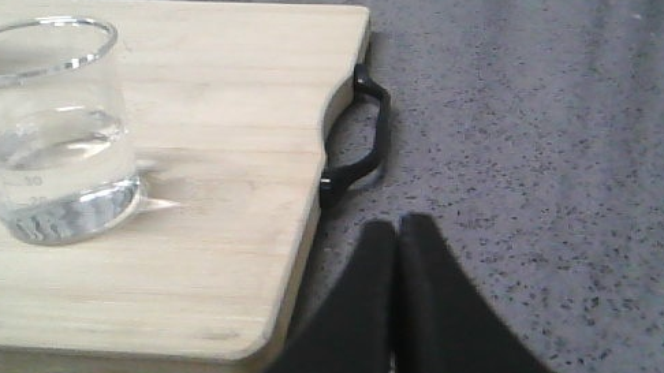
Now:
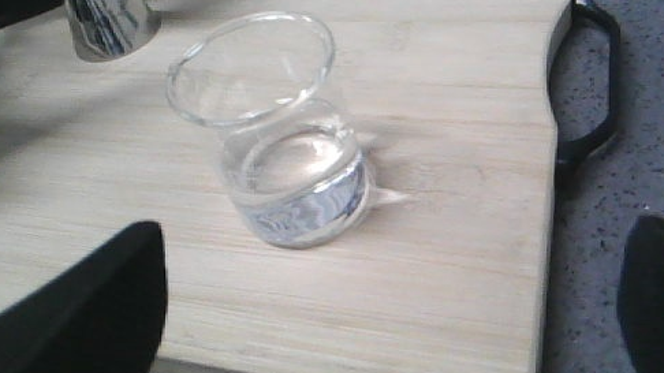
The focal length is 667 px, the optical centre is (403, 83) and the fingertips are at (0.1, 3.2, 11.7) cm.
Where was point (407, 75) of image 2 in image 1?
[195, 120]
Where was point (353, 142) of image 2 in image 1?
[126, 146]
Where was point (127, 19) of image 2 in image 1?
out of view
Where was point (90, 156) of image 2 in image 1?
out of view
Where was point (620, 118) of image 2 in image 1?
[385, 163]
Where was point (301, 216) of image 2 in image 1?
[63, 217]
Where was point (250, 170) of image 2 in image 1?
[16, 160]
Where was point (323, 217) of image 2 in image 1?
[86, 220]
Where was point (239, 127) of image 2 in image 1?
[9, 92]
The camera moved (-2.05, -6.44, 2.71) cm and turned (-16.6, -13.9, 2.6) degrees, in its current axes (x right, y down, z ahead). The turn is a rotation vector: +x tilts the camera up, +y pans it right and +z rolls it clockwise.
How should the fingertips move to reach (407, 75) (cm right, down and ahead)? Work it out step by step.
Match in image 1: (195, 120)
Lens distortion: small
Without the rotation = (195, 120) rotated by (16.6, 13.9, -2.6) degrees = (359, -69)
Disparity in y = -69 - 75 = -144 px
Pixels from centre = -69 - 83 = -152 px
Depth = (focal length * move down - pixels from centre * move ahead) / disparity = (667 * (-6.44) - (-152) * 2.71) / (-144) = (-4295.48 - (-411.92)) / (-144) = -3883.56 / (-144) = 27.0 cm
Right of the camera = (x - centre x) * depth / focal length = (407 - 403) * 27.0 / 667 = 0.2 cm
Down from the camera = (y - centre y) * depth / focal length = (75 - 83) * 27.0 / 667 = -0.3 cm
From the fingertips = (right, down, depth) - fingertips = (0.2, -0.3, 27.0) - (0.1, 3.2, 11.7) = (0.1, -3.5, 15.3) cm
Between the fingers? no
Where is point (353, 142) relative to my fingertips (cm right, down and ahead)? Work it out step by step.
Match in image 1: (126, 146)
Lens distortion: small
Without the rotation = (126, 146) rotated by (16.6, 13.9, -2.6) degrees = (299, -39)
Disparity in y = -39 - 142 = -181 px
Pixels from centre = -39 - 83 = -122 px
Depth = (focal length * move down - pixels from centre * move ahead) / disparity = (667 * (-6.44) - (-122) * 2.71) / (-181) = (-4295.48 - (-330.62)) / (-181) = -3964.86 / (-181) = 21.9 cm
Right of the camera = (x - centre x) * depth / focal length = (353 - 403) * 21.9 / 667 = -1.6 cm
Down from the camera = (y - centre y) * depth / focal length = (142 - 83) * 21.9 / 667 = 1.9 cm
From the fingertips = (right, down, depth) - fingertips = (-1.6, 1.9, 21.9) - (0.1, 3.2, 11.7) = (-1.7, -1.3, 10.2) cm
Between the fingers? no
